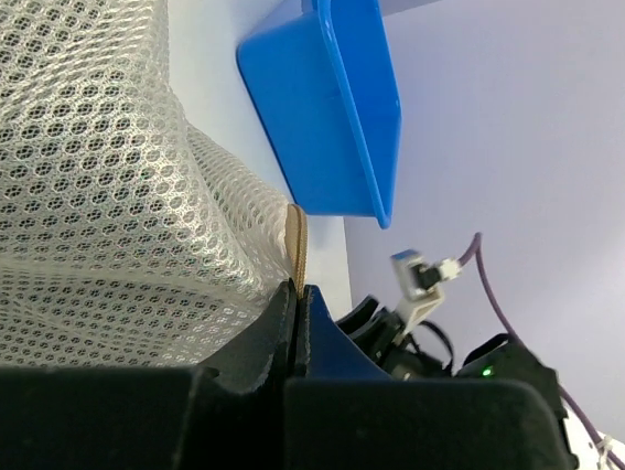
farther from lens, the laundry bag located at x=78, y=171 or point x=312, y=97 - Point x=312, y=97
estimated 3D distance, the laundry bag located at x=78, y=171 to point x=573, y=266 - 80.6 cm
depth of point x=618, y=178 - 71.9 cm
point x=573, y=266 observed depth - 73.9 cm
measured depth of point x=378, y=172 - 69.3 cm
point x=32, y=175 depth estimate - 12.8 cm
